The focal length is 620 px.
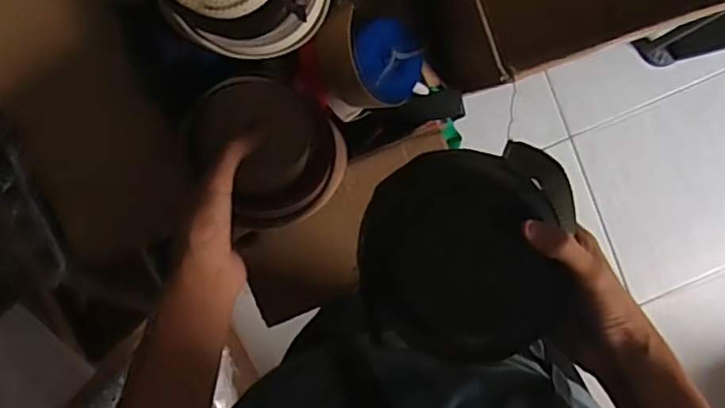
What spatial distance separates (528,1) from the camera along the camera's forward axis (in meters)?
0.846

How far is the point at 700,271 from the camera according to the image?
1.349 metres

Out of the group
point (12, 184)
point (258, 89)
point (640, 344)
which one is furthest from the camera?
point (12, 184)

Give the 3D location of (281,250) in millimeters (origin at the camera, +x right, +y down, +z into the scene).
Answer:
(-72, 41, 554)

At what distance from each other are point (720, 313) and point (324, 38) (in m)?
1.237

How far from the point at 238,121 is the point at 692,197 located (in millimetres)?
1173

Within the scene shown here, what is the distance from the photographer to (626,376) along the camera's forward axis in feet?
1.301

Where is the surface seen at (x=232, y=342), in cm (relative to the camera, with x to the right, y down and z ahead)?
(-24.7, 26.2, 118.3)

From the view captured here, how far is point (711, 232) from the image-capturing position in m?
1.340

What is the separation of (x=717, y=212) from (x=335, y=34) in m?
1.153

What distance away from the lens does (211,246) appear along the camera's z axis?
41.6 centimetres

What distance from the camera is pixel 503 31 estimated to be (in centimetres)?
87.1

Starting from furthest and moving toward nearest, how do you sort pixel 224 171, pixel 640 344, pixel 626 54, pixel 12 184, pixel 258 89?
pixel 626 54 → pixel 12 184 → pixel 258 89 → pixel 224 171 → pixel 640 344

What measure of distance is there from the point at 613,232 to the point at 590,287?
1.022 meters

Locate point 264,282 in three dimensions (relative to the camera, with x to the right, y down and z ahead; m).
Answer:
(-0.087, 0.069, 0.555)

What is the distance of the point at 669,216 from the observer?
1.333m

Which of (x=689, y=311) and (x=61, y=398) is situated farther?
(x=689, y=311)

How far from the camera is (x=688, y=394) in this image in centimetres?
37.1

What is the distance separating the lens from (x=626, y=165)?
4.280 feet

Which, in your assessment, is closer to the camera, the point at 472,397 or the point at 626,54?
the point at 472,397

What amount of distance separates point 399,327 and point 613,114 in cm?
102.7

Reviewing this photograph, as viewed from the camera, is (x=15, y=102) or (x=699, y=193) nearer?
(x=15, y=102)

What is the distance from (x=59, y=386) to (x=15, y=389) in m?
0.028
